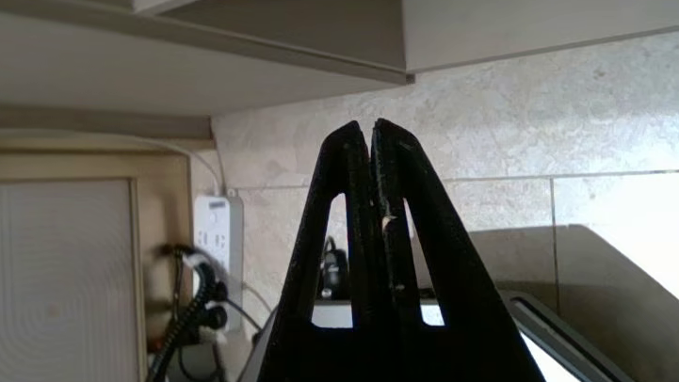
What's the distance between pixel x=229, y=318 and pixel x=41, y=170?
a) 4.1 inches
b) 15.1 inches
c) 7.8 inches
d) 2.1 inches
b
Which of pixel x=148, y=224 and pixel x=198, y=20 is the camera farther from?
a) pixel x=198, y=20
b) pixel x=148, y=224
b
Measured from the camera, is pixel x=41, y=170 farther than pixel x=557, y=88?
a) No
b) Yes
b
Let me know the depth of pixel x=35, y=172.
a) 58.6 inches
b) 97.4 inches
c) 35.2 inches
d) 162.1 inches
c
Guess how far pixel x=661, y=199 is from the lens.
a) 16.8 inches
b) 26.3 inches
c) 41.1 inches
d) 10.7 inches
b
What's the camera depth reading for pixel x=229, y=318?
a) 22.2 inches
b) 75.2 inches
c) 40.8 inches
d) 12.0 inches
c
